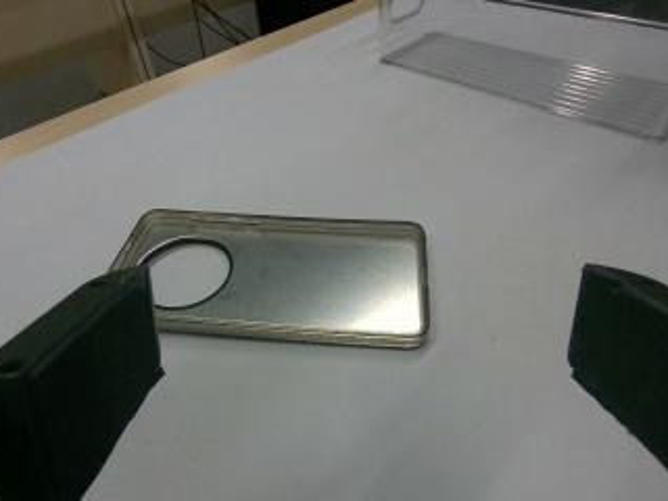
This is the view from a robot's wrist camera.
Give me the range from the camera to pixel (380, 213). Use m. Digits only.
0.276
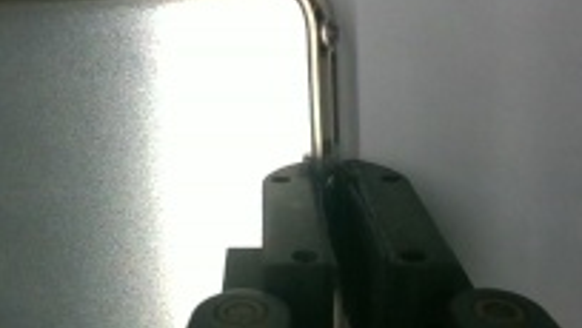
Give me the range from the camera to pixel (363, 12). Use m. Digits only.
0.107
